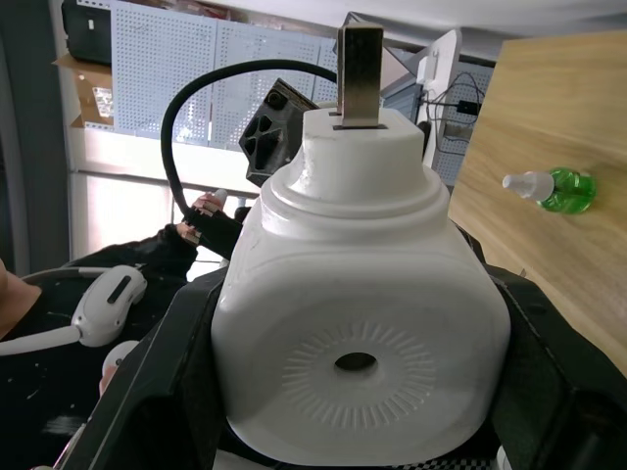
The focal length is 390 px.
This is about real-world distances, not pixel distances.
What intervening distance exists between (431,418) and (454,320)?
2.5 cm

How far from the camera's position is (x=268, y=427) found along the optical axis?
3.11 inches

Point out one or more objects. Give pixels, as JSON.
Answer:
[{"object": "controller", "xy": [109, 295]}]

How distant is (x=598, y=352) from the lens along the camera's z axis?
6.1 cm

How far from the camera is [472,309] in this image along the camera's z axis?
0.215 ft

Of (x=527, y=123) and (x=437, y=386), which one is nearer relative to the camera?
(x=437, y=386)

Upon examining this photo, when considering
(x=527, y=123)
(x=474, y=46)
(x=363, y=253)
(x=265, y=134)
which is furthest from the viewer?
(x=474, y=46)

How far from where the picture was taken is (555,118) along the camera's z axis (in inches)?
18.21

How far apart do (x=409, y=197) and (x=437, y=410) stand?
44 millimetres

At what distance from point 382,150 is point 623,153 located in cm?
42.8

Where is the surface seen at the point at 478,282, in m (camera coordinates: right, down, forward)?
(0.028, 0.008, 0.066)

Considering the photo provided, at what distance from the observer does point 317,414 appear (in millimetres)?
78

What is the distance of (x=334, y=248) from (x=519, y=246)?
0.528m

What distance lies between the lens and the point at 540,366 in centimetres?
6.3

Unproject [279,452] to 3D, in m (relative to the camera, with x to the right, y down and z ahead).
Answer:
(-0.007, 0.048, 0.082)

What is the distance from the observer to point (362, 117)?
0.238 feet

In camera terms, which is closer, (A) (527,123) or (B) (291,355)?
(B) (291,355)

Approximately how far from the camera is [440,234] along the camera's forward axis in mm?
71
